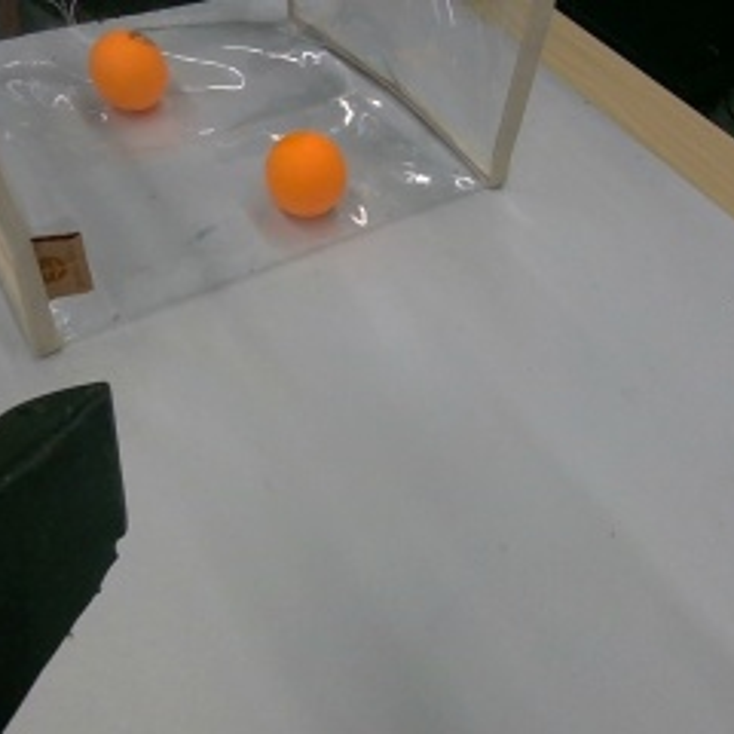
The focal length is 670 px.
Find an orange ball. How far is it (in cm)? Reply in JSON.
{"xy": [304, 160], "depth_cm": 31.2}
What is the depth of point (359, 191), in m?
0.354
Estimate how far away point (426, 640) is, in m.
0.226
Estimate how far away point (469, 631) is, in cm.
23.0
